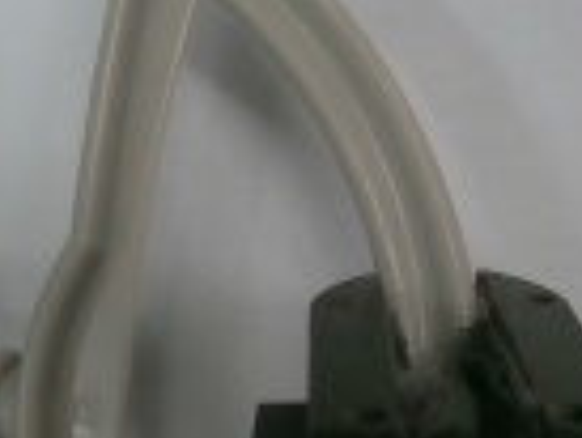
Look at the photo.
- Compare the depth of the spot at pixel (460, 159) and the spot at pixel (401, 355); which is closer to the camera?
- The spot at pixel (401, 355)
- Which one is more distant from the lens: the spot at pixel (31, 274) or the spot at pixel (10, 355)?
- The spot at pixel (31, 274)
- If I'm looking through this camera, how far away is the spot at pixel (278, 167)? No need to be exact.
- Around 11cm
- Depth estimate for the spot at pixel (452, 342), please. No need to be exact.
- Around 9cm
- Depth to the spot at pixel (184, 333), please. No need to be exact.
- Around 11cm
- How far does the spot at pixel (10, 355) sit from the spot at pixel (278, 167)? No need to be exact.
- Around 4cm
- What's the straight distance from the spot at pixel (31, 274) over to the spot at pixel (452, 342)? No need to be exact.
- Around 6cm
